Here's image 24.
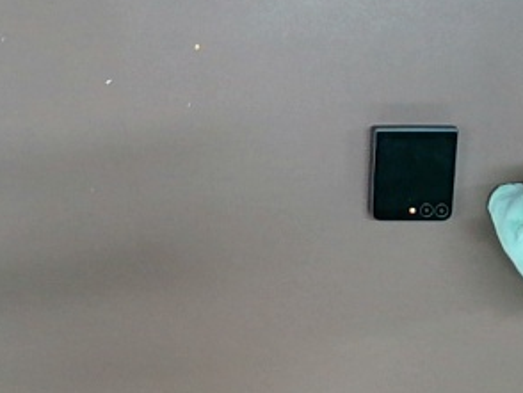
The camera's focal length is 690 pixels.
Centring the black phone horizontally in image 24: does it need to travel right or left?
left

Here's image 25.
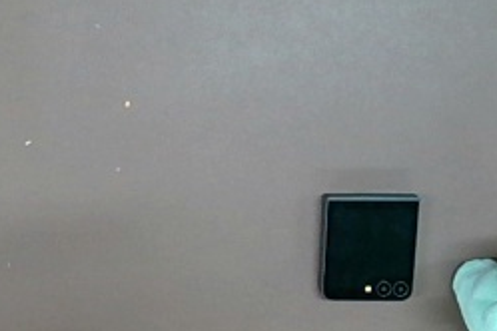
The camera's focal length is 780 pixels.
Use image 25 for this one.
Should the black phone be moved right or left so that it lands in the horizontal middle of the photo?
left

